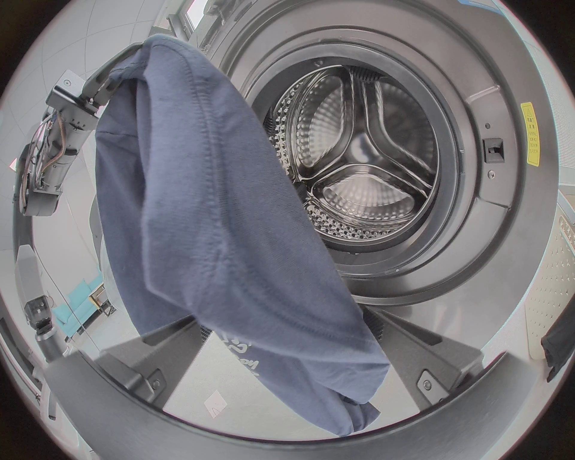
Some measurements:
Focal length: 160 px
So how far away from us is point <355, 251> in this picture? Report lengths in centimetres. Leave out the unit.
27.7

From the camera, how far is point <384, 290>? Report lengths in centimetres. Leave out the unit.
21.6

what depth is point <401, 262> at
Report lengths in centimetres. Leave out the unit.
17.3

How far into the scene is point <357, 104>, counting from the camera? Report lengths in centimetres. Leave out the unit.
30.4

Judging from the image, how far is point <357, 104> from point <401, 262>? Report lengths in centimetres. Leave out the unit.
38.1

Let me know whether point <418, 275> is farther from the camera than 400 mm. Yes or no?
no

